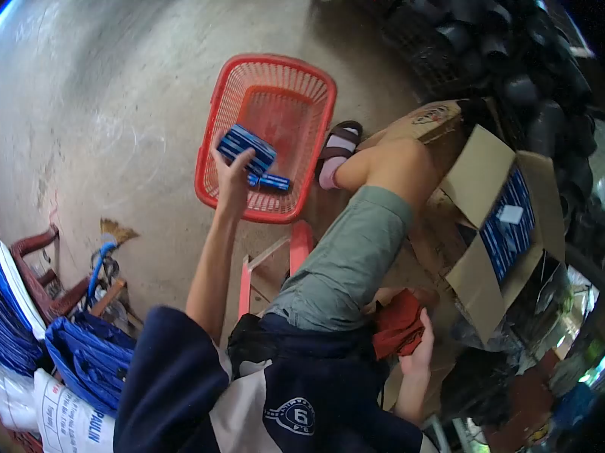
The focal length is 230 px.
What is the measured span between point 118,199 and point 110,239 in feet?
0.692

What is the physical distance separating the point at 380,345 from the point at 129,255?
111.8cm

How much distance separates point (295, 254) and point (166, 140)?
0.658 m

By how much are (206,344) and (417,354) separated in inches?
14.37

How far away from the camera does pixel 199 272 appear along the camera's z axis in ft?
1.177

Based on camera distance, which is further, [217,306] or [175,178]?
[175,178]

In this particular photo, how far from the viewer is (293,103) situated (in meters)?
0.733

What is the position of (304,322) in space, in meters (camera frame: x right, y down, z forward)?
(0.006, 0.157, 0.357)

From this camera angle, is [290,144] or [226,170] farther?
[290,144]

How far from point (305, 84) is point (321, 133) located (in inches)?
19.29

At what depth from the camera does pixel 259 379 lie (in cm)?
22.1

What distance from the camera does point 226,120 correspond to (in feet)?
2.076

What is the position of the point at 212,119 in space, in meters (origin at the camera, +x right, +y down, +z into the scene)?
(-0.233, -0.286, 0.532)

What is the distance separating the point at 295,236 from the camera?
0.779m

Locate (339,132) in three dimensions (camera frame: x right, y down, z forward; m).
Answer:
(0.135, -0.329, 0.763)

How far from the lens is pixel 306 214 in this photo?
0.880 meters

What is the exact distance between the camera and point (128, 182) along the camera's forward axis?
78.1 centimetres

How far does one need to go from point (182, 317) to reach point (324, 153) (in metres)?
0.680

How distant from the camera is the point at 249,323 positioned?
17.54 inches

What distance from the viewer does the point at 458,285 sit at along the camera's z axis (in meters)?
0.355
